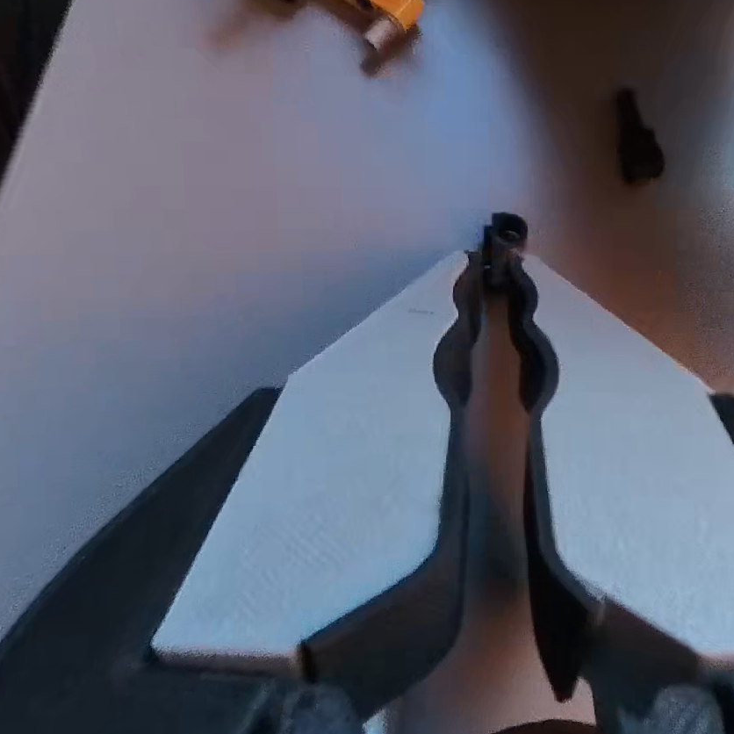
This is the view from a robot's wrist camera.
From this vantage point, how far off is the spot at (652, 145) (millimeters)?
Close to 148 millimeters.
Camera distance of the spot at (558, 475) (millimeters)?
Close to 81 millimeters.
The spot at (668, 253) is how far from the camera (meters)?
It's about 0.150 meters away.
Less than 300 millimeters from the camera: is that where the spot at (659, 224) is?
yes
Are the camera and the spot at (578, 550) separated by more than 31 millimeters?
yes
